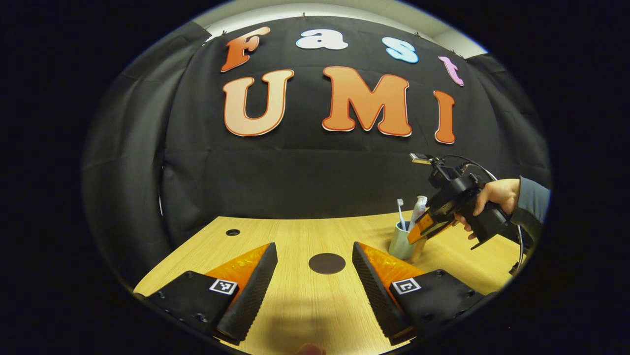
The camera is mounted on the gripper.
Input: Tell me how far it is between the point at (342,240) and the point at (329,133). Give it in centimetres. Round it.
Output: Estimated: 44 centimeters.
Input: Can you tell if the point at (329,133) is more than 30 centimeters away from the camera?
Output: Yes.
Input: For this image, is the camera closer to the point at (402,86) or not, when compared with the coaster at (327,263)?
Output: No.
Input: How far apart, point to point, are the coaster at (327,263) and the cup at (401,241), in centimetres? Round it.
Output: Around 22 centimeters, point to point.
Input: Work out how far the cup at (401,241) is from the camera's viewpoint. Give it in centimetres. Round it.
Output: Maybe 36 centimeters.
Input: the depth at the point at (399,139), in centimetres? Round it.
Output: Roughly 58 centimeters from the viewpoint.
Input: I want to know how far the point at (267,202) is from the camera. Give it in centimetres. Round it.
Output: The camera is 64 centimeters from the point at (267,202).
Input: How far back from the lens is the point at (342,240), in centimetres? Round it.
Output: Approximately 50 centimeters.
